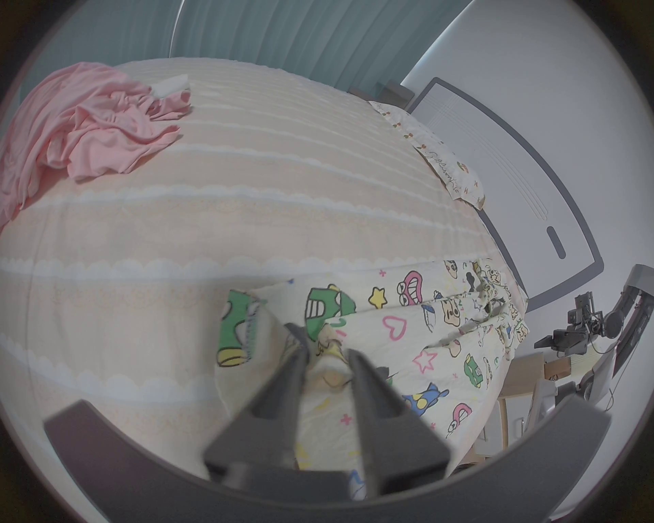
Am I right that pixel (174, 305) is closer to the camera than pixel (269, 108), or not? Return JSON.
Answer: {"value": true}
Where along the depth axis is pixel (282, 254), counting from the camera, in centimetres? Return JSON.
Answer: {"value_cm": 14.2}
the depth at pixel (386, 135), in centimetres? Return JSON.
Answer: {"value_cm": 53.4}
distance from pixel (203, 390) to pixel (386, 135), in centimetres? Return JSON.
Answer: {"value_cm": 75.8}
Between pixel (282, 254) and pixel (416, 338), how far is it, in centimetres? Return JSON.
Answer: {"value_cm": 13.0}
